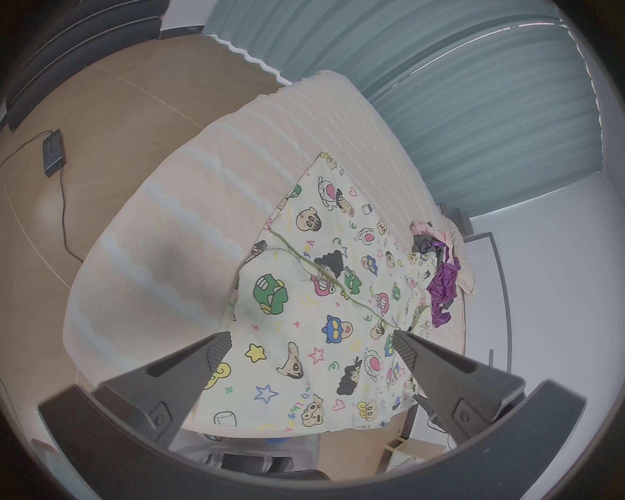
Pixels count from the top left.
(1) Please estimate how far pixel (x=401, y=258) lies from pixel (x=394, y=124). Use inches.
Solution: 53.4
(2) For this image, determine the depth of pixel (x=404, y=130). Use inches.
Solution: 45.7
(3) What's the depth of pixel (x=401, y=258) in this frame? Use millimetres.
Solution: 446
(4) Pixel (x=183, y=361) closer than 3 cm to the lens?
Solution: No
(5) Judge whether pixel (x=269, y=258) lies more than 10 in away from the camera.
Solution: No
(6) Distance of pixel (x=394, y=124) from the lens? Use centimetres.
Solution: 114.8
